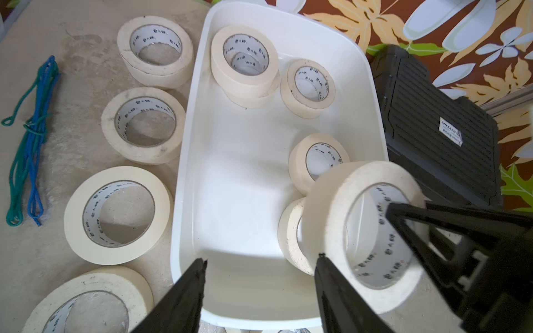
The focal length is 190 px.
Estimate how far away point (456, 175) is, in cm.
39.0
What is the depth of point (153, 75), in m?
0.303
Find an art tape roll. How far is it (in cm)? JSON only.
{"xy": [102, 251], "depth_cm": 22.8}
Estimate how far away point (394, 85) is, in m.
0.410
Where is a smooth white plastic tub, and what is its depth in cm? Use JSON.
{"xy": [236, 191], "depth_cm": 32.4}
